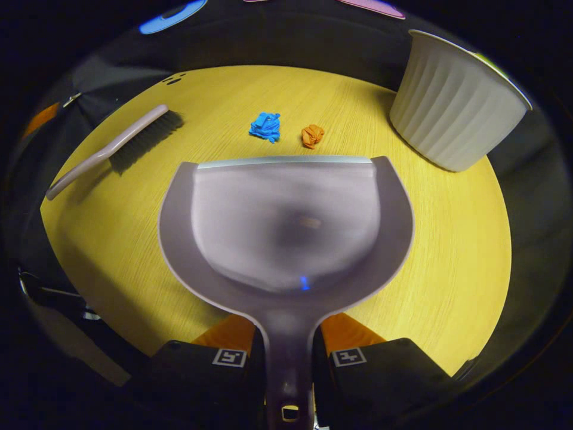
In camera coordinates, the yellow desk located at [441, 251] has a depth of 0.17 meters.
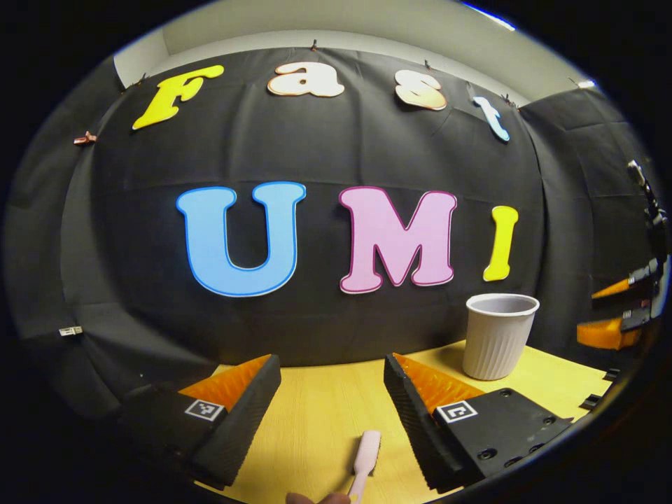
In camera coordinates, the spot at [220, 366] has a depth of 0.58 meters.
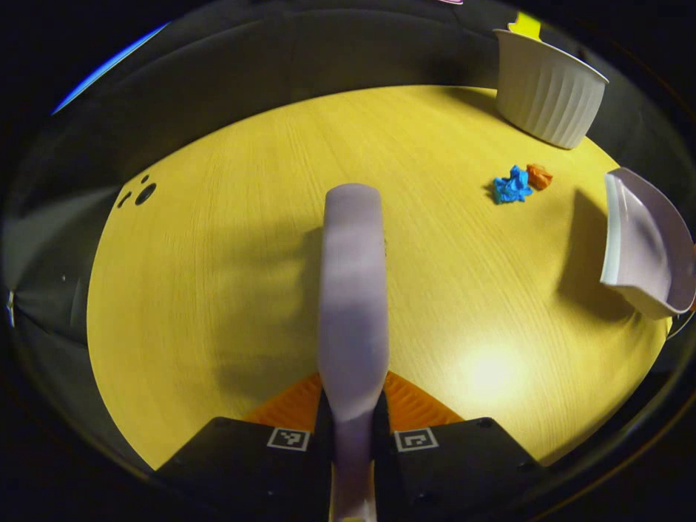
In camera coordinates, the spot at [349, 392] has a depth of 0.09 meters.
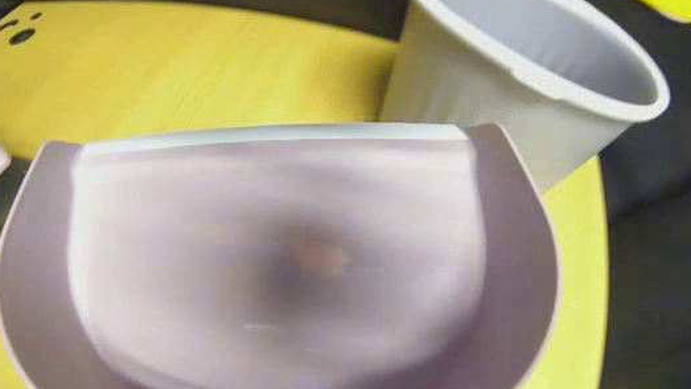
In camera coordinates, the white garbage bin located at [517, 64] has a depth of 0.24 meters.
